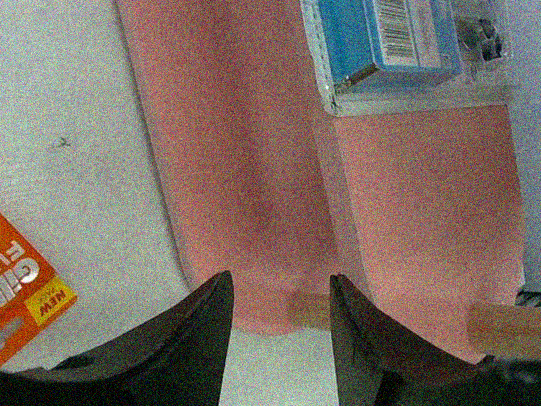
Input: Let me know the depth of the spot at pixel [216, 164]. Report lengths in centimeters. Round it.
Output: Approx. 34 cm
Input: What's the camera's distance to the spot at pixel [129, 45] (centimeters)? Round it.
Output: Approx. 32 cm
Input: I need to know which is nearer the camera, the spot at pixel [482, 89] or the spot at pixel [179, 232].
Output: The spot at pixel [482, 89]
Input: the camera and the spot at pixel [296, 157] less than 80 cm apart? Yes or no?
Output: Yes
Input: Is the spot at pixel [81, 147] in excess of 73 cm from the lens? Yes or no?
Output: No
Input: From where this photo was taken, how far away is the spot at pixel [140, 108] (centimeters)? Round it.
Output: Approx. 34 cm
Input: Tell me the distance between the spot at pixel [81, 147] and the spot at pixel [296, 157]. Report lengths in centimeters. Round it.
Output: Approx. 18 cm
